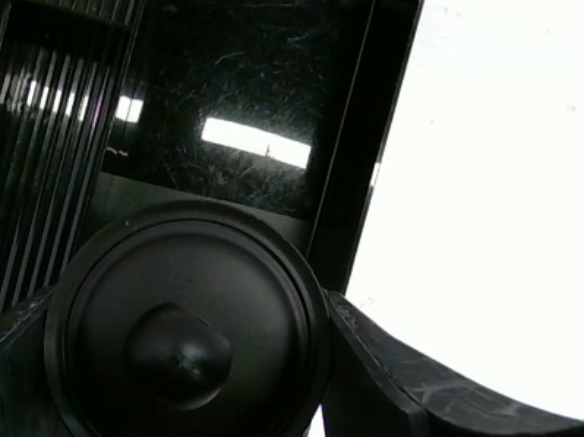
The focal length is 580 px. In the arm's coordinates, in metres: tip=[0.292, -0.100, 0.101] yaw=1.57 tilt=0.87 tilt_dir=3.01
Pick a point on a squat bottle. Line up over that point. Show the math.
Squat bottle: pixel (182, 348)
Where the gripper would land: (192, 302)
Gap right in the image ≈ -0.006 m
Gap up in the image ≈ -0.003 m
Image right, in the arm's axes = (cos(yaw), sin(yaw)) = (cos(1.57), sin(1.57)) = (0.001, 1.000)
Image up, in the arm's axes = (-sin(yaw), cos(yaw)) = (-1.000, 0.001)
Move = gap right × image right + gap up × image up = -0.006 × (0.001, 1.000) + (-0.003) × (-1.000, 0.001) = (0.003, -0.006) m
Target = tip + move = (0.292, -0.100) + (0.003, -0.006) = (0.295, -0.106) m
Distance to move = √(0.003² + (-0.006)²) = 0.007 m
Lined up before moving (within 0.02 m)? 0.007 < 0.02, so yes
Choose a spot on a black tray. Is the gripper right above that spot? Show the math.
Black tray: pixel (384, 101)
Where the gripper would land: (192, 302)
Gap right in the image ≈ 0.069 m
Gap up in the image ≈ 0.062 m
Image right, in the arm's axes = (cos(yaw), sin(yaw)) = (cos(1.57), sin(1.57)) = (0.001, 1.000)
Image up, in the arm's axes = (-sin(yaw), cos(yaw)) = (-1.000, 0.001)
Move = gap right × image right + gap up × image up = 0.069 × (0.001, 1.000) + 0.062 × (-1.000, 0.001) = (-0.062, 0.069) m
Target = tip + move = (0.292, -0.100) + (-0.062, 0.069) = (0.230, -0.031) m
Distance to move = √((-0.062)² + 0.069²) = 0.093 m
Lined up (within 0.02 m)? 0.093 ≥ 0.02, so no
